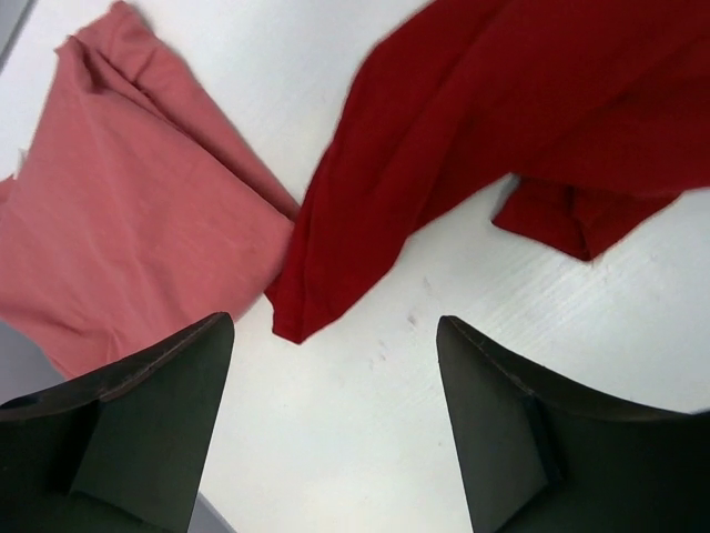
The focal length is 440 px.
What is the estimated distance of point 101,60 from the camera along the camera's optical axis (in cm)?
29.2

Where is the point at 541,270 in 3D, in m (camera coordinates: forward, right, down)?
(0.280, 0.124, -0.002)

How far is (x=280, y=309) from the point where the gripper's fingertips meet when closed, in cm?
16.4

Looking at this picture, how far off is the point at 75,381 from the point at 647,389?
32.2 centimetres

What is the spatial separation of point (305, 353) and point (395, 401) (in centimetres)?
7.9

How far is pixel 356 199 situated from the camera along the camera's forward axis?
10.56 inches

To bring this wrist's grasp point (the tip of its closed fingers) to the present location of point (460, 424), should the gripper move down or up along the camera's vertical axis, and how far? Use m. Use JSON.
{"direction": "down", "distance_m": 0.025}

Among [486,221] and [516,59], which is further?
[486,221]

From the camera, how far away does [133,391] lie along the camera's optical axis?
0.272 feet

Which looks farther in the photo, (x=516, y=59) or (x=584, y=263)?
(x=584, y=263)

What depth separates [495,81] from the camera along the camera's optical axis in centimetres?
23.1

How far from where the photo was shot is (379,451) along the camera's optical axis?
1.139 ft

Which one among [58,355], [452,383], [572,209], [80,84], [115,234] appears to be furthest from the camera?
[58,355]

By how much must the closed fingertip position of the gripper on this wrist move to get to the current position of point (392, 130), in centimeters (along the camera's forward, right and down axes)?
(10.7, 3.0, -10.1)

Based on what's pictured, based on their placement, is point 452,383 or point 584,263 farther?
point 584,263

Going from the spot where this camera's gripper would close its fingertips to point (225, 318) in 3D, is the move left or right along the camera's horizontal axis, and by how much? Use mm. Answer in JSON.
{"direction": "left", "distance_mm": 38}

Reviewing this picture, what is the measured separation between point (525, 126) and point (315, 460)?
11.80 inches

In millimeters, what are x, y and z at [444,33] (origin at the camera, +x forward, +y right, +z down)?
(245, 54, -136)

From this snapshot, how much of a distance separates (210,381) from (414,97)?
0.20 m

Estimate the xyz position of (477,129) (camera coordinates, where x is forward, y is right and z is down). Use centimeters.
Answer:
(24.1, 7.1, -8.0)

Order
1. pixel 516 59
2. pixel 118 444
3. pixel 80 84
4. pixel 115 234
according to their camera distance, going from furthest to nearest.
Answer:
pixel 115 234 → pixel 80 84 → pixel 516 59 → pixel 118 444

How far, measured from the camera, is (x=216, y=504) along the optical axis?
41.2 cm

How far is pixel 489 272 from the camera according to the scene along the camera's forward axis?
28.9cm

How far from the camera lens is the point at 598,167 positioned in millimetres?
231

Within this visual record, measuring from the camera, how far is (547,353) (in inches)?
11.51

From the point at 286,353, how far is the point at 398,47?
23.2 cm

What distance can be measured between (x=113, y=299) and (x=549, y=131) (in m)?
0.33
